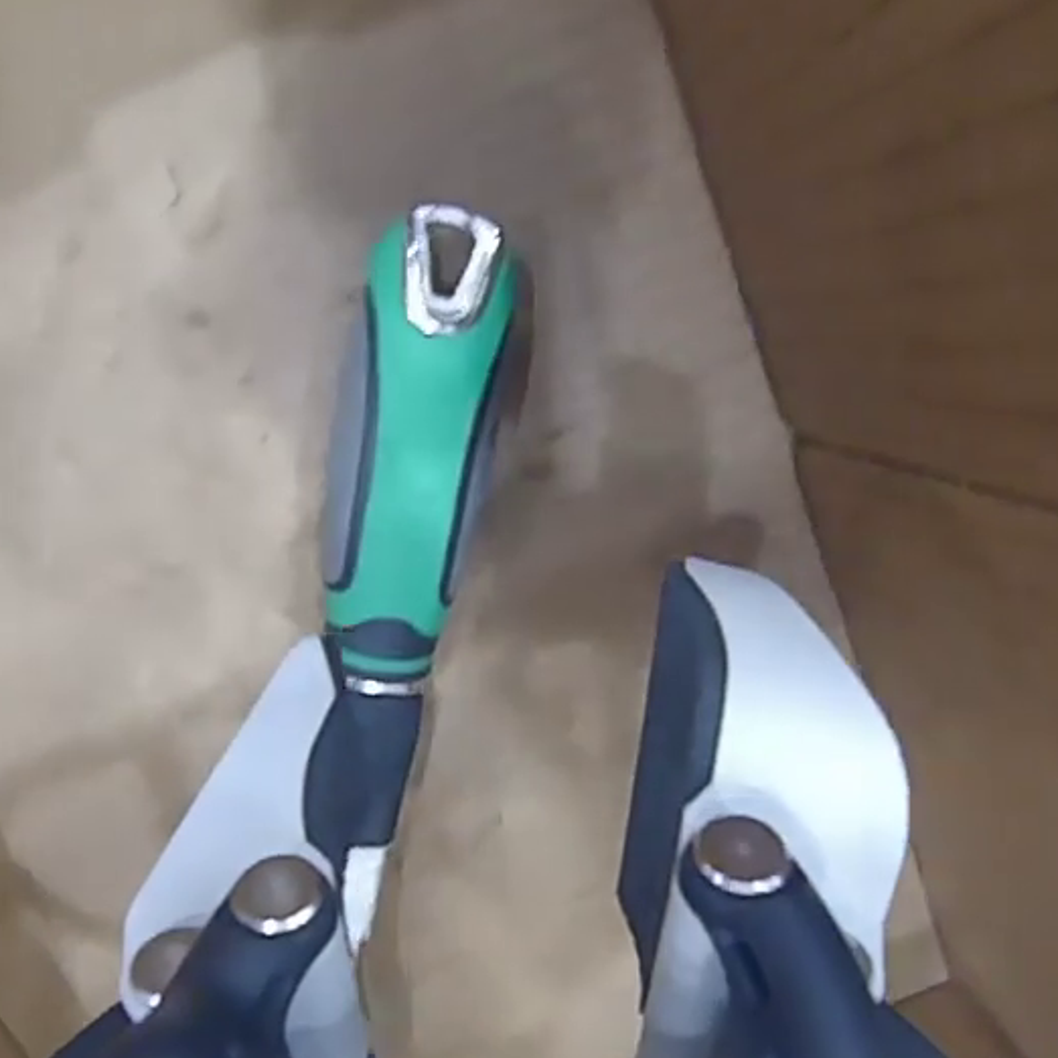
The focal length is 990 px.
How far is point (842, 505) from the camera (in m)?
0.187
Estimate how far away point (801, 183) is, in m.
0.146
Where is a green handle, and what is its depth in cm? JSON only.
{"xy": [430, 365], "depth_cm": 17.2}
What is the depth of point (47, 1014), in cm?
22.8
